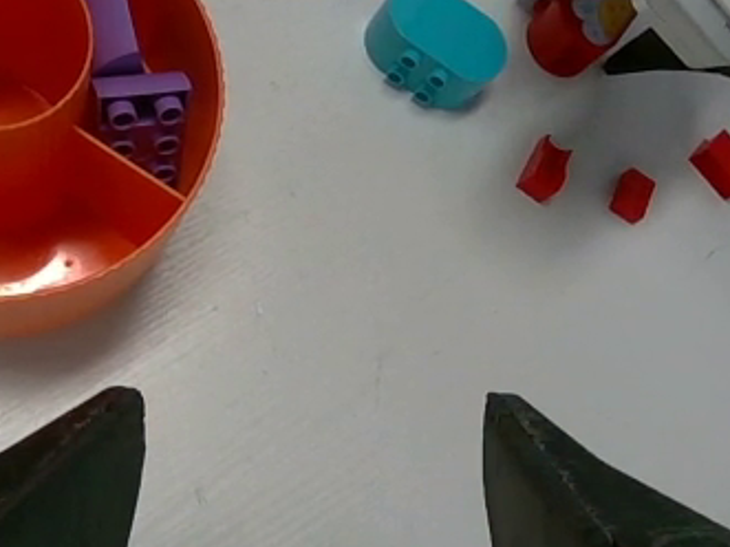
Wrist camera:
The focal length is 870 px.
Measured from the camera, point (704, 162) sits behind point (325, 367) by 3.9 inches.
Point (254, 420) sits 14.3 inches from the camera.
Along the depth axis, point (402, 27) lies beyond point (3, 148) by 6.0 inches.
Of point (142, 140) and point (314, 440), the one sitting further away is point (314, 440).
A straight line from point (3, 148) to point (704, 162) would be 14.6 inches long.
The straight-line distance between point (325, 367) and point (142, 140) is 5.2 inches.
